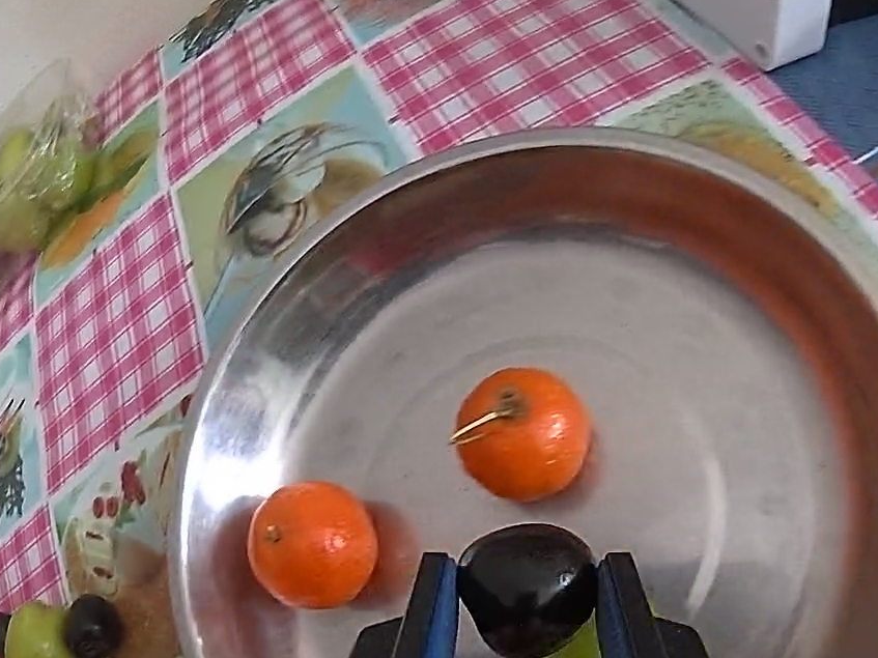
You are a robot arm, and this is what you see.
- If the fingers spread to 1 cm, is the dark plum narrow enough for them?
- No.
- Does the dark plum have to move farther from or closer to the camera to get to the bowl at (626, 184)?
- Farther.
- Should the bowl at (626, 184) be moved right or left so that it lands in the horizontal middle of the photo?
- Left.
